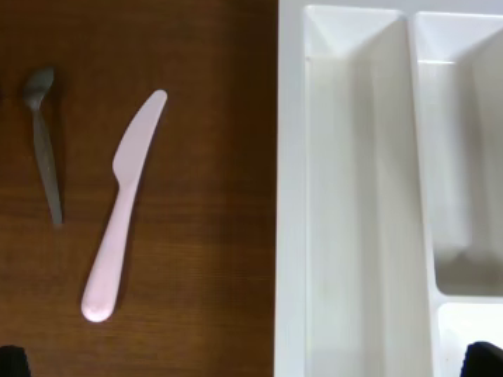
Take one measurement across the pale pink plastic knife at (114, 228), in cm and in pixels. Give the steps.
Real span ≈ 16.5 cm
Edges: (91, 321), (147, 99)
Span in the image = √((147 - 91)² + (321 - 99)²) = 229 px
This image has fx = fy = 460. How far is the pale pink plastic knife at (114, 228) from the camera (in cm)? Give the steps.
Distance = focal length × real span / span in the image = 460 × 16.5 / 229 = 33.1 cm
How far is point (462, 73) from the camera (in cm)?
36.0
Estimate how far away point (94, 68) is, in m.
0.35
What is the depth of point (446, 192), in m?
0.34
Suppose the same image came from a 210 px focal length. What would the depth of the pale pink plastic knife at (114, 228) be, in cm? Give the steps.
Distance = focal length × real span / span in the image = 210 × 16.5 / 229 = 15.1 cm
